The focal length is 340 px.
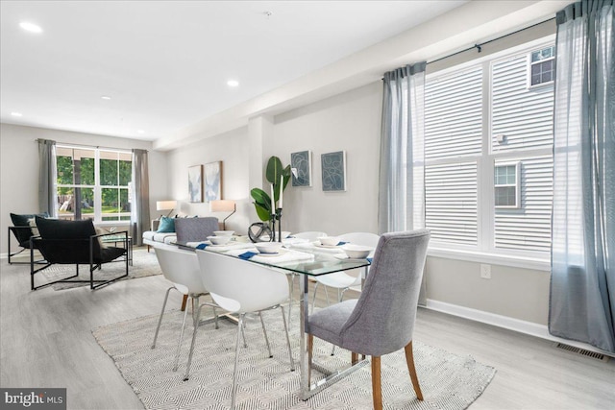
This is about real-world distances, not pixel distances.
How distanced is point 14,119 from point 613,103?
27.4 ft

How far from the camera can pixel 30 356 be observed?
90.4 inches

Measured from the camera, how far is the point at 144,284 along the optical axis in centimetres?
435

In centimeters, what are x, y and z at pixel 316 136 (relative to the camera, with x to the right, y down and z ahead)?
(12, -91, 449)

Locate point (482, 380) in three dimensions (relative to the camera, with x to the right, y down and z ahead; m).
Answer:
(1.03, 1.03, 1.96)

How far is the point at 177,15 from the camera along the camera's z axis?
280cm

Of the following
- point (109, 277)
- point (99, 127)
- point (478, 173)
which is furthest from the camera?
point (99, 127)

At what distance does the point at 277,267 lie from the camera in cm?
178

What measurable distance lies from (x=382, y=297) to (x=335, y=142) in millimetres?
2993

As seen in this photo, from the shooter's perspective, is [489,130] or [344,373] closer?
[344,373]

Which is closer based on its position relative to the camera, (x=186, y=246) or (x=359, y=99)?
(x=186, y=246)

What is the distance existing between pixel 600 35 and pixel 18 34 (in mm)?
4649

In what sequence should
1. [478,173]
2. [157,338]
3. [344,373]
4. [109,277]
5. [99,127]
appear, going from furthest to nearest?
1. [99,127]
2. [109,277]
3. [478,173]
4. [157,338]
5. [344,373]

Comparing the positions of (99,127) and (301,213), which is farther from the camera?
(99,127)

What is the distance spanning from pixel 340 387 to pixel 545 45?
2.97m

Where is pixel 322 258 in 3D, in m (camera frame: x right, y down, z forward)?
(0.09, 0.32, 1.96)

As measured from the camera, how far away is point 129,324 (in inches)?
116

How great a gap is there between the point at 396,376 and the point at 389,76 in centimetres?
282

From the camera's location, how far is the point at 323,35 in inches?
125

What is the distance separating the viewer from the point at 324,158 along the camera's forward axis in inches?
171

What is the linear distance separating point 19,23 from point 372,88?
11.0 feet

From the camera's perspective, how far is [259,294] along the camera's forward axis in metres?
1.83

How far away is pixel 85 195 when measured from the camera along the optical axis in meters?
7.49
